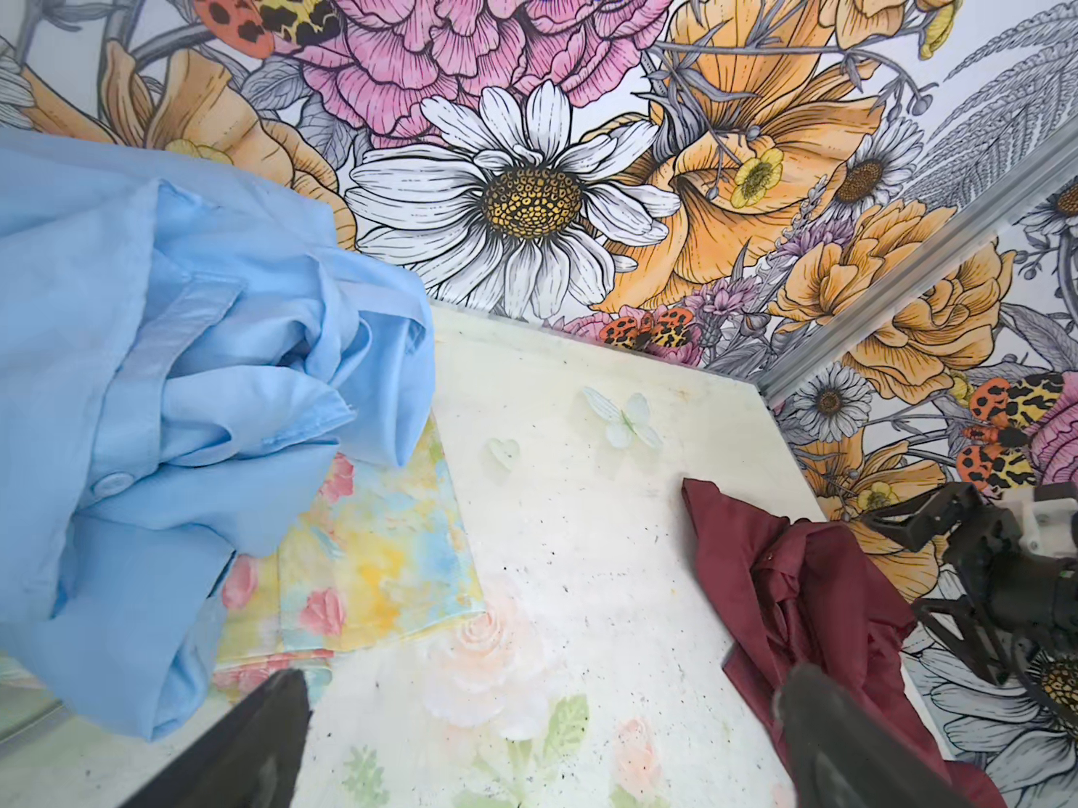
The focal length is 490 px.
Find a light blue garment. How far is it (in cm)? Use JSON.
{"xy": [137, 349], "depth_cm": 20.8}
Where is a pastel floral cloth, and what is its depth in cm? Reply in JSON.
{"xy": [369, 576], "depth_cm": 34.1}
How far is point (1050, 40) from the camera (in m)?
0.494
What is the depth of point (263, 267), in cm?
28.2
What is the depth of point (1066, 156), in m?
0.588
